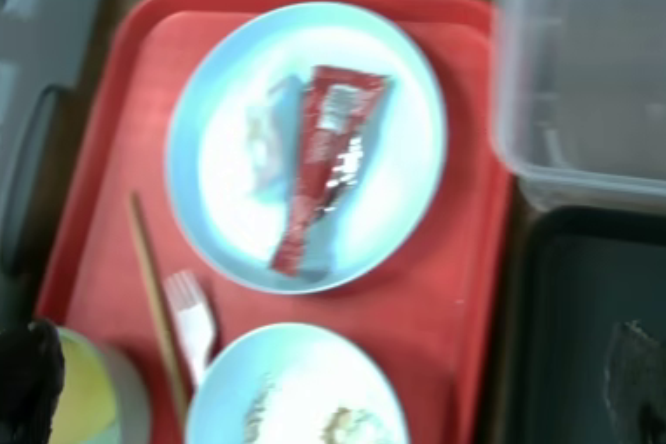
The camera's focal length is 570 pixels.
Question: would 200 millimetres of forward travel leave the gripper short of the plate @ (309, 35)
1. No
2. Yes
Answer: 2.

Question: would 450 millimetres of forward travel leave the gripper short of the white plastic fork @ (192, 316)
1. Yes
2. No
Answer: 2.

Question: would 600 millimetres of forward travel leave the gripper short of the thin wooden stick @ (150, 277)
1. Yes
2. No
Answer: 2.

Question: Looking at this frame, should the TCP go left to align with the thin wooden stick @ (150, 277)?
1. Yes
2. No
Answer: 1.

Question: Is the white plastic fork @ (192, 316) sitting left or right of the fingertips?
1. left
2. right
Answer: 1.

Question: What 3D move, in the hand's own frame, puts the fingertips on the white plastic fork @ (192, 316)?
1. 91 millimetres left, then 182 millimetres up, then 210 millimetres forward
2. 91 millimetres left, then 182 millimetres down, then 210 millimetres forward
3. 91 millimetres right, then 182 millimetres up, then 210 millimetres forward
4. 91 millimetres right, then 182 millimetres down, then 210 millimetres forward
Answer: 2.

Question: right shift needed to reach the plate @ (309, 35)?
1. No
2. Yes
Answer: 1.

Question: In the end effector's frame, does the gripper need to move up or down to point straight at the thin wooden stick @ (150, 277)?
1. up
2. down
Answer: 2.

